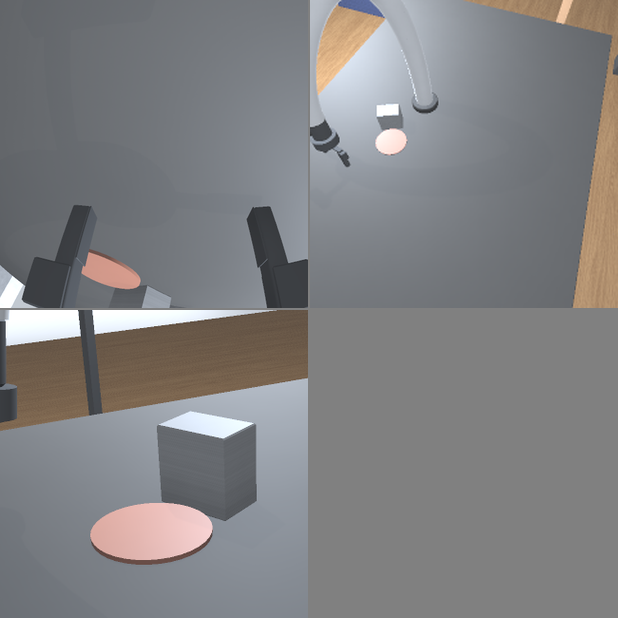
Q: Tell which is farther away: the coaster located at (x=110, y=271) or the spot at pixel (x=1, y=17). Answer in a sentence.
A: The coaster located at (x=110, y=271) sits farther back.
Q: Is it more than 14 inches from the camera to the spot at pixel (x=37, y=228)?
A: no
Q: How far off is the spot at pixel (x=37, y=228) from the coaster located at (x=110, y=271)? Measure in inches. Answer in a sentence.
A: The distance is about 3.9 inches.
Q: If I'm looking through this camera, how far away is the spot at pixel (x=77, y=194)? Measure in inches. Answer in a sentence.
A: Its depth is about 5.7 inches.
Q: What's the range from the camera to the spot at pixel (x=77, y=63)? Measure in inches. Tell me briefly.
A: Approximately 3.6 inches.
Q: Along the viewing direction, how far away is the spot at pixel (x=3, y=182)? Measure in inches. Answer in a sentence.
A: I'd estimate 6.7 inches.
